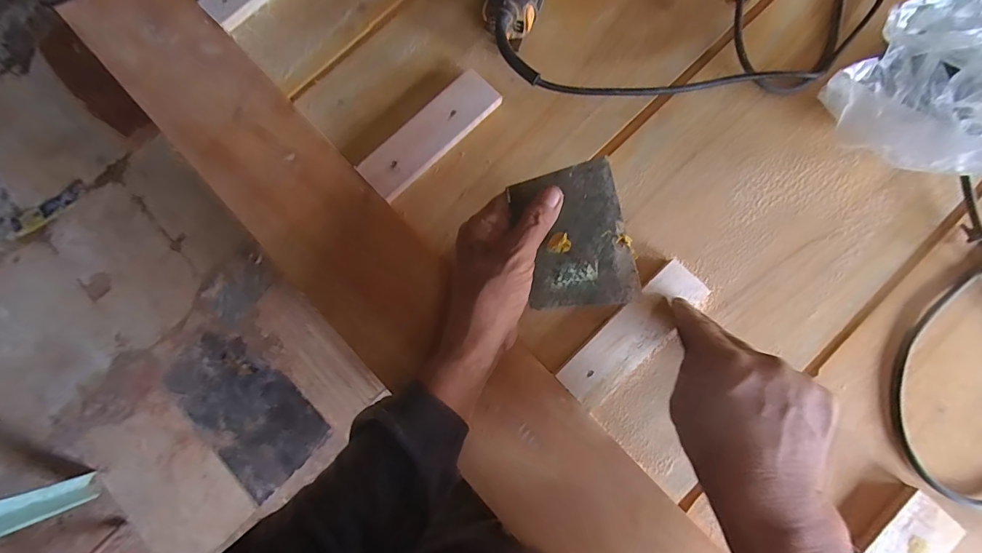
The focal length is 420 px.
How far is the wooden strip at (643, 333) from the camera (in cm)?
36.9
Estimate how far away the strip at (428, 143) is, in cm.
41.2
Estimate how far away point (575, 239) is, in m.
0.338
